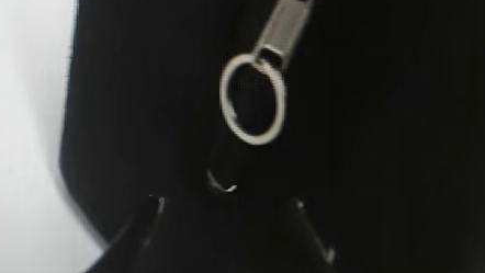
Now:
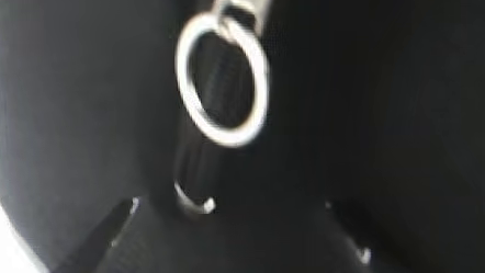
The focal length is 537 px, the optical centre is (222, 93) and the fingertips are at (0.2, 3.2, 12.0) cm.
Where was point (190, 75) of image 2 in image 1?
[229, 93]
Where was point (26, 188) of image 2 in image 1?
[89, 170]
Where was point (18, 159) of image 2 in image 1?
[84, 147]
